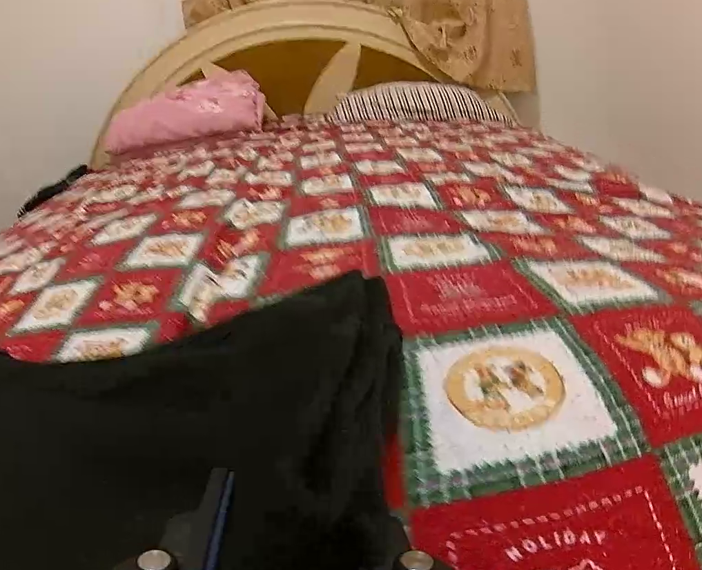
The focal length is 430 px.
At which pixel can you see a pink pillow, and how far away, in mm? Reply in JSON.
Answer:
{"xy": [186, 114], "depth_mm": 1319}

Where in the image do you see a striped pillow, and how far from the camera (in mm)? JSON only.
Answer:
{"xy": [414, 101], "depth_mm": 1401}

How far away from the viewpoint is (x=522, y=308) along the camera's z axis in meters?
0.223

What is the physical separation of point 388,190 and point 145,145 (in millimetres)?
1149

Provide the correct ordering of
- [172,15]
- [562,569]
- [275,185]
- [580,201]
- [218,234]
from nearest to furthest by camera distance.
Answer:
1. [562,569]
2. [218,234]
3. [580,201]
4. [275,185]
5. [172,15]

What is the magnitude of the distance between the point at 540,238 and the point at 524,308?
0.583 feet

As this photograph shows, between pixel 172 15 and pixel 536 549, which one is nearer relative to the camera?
pixel 536 549

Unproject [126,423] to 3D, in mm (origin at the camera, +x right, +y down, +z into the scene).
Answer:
(-94, 56, 154)

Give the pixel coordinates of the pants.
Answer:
(152, 418)

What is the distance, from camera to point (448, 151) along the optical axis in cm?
79.9

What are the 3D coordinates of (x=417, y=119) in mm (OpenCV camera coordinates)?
(237, -565, 1362)

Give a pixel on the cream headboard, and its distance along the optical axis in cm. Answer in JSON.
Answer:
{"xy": [310, 42], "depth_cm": 155.7}

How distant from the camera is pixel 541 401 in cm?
15.3

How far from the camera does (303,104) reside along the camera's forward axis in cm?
168.1

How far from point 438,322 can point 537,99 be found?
1909mm

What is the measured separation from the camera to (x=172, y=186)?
75.4 centimetres

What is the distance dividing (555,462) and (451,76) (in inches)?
70.24

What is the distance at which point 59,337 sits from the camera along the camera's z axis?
11.62 inches

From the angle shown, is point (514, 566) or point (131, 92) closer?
point (514, 566)

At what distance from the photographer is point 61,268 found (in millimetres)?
423

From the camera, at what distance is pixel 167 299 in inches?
13.00
